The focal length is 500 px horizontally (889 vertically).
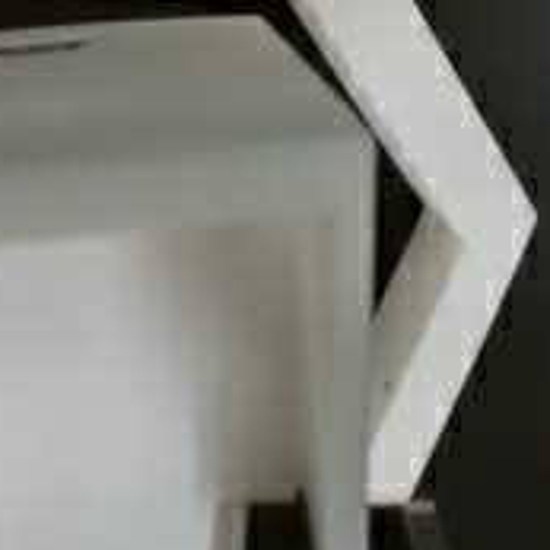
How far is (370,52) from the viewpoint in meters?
0.15

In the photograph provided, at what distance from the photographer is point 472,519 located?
0.22 metres

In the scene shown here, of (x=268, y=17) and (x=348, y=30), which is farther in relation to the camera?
(x=268, y=17)

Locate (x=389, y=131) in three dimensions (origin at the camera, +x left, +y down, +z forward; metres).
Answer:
(-0.035, -0.025, 0.155)

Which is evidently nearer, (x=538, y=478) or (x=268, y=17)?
(x=268, y=17)

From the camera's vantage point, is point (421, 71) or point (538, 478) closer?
point (421, 71)

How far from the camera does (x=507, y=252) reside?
17.0cm

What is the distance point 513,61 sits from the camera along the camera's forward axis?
0.19 meters

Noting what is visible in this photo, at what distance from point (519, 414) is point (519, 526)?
0.03 metres

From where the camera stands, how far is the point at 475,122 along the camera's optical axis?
15.9cm

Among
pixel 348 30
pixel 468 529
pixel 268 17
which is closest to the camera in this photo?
pixel 348 30

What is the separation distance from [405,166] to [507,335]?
8.1 centimetres

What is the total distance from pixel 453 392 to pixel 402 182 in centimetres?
4.7

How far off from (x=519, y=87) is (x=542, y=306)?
5.5cm

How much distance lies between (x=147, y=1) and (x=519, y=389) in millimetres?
174

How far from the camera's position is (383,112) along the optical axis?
15.3 cm

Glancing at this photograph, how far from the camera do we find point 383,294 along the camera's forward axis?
19.6 cm

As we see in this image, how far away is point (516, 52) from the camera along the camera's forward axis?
0.19 meters

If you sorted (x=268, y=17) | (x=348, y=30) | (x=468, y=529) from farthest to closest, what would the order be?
(x=468, y=529), (x=268, y=17), (x=348, y=30)

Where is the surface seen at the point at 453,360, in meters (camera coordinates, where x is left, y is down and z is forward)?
(-0.062, 0.017, 0.174)

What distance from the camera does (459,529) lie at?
0.22 metres

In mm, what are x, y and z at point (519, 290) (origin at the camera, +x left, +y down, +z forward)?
(-102, 4, 207)
